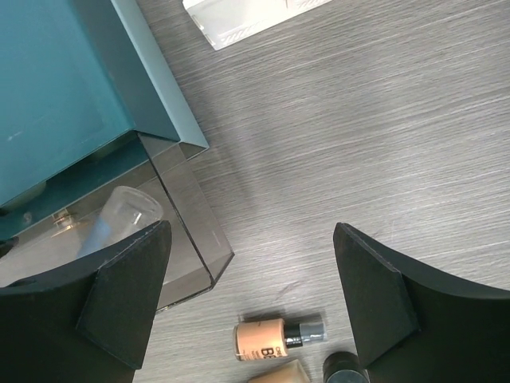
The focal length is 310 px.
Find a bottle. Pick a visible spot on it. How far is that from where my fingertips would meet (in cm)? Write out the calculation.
Where the fingertips would meet: pixel (250, 229), depth ≈ 14.9 cm
Bottle: pixel (266, 339), depth ≈ 31.0 cm
Forward = object depth - fingertip depth = 31.0 - 14.9 = 16.1 cm
Right of the fingertips ≈ 1.3 cm
Down from the fingertips ≈ 13.0 cm
Total distance = √(forward² + right² + down²) = √(16.1² + 1.3² + 13.0²) = 20.7 cm
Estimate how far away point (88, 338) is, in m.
0.079
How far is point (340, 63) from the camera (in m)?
0.317
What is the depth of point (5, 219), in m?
0.288
